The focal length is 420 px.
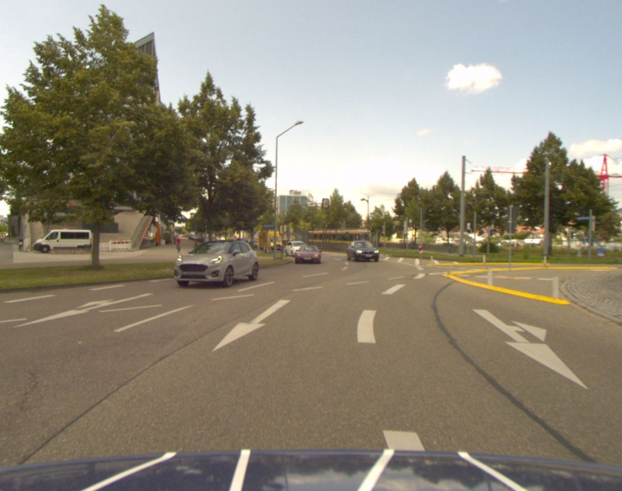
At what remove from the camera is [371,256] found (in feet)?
110

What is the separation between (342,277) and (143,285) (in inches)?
348

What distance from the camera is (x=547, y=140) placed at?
56.8 m

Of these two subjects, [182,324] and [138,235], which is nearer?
[182,324]

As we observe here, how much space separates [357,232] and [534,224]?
75.8ft

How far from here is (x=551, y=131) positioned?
2248 inches

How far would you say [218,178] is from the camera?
26.0m

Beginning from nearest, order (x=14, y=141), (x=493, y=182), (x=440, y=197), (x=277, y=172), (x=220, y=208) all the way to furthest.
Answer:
(x=14, y=141) < (x=220, y=208) < (x=277, y=172) < (x=493, y=182) < (x=440, y=197)

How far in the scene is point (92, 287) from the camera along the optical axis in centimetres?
1342

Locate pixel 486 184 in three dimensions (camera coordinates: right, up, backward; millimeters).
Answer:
(24608, 8834, -66077)

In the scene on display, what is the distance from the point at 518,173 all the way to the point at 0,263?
58178mm

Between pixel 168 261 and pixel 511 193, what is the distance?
44.3m

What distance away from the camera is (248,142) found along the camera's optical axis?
90.1 feet

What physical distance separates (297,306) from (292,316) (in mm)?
1500

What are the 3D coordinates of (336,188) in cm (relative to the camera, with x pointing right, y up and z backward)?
(296, 788, -5909)

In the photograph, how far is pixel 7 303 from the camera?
32.6 ft

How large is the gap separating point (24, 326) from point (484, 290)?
1275 cm

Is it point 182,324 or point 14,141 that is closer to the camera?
point 182,324

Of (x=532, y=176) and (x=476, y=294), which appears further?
(x=532, y=176)

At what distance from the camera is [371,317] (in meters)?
9.15

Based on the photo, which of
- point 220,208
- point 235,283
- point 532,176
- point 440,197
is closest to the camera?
point 235,283

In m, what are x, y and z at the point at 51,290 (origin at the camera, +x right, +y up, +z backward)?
(-8.19, -1.42, -12.22)

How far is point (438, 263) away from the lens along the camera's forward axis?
31.1 meters
